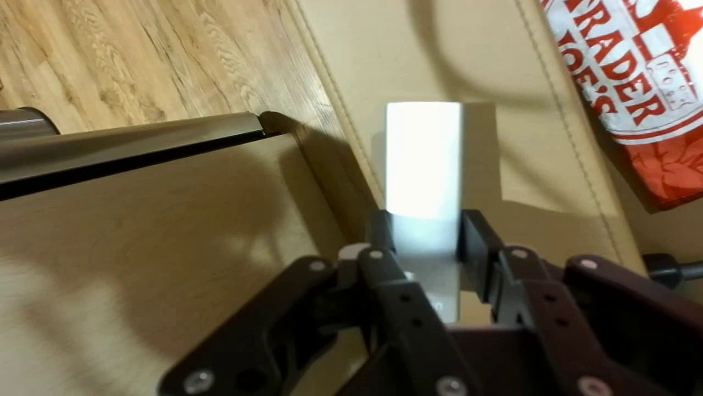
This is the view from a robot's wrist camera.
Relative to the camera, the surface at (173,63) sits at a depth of one hundred ten centimetres.
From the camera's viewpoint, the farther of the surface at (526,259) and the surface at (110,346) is the surface at (110,346).
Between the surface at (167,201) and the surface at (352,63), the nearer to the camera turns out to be the surface at (352,63).
